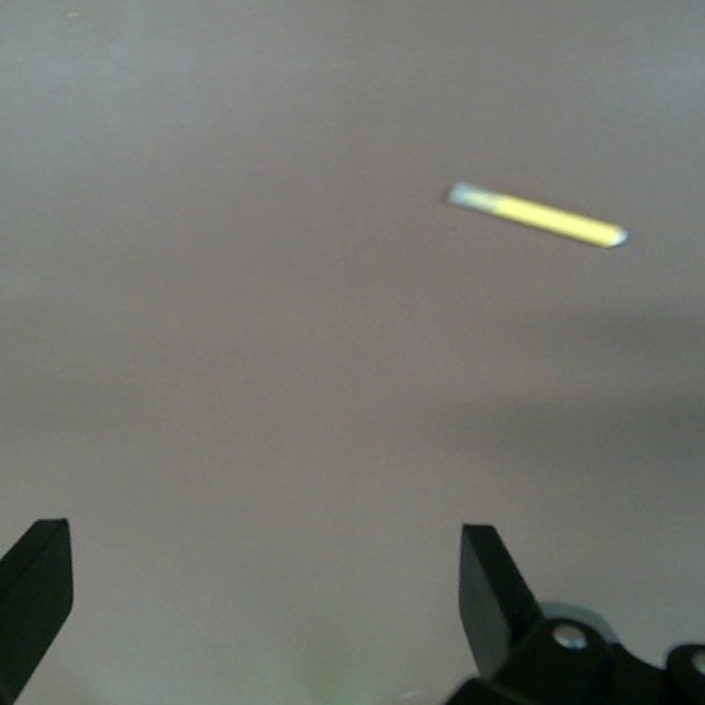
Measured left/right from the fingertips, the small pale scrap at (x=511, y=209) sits 16 cm right.
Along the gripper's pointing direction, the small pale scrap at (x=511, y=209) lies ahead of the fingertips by 36 cm.
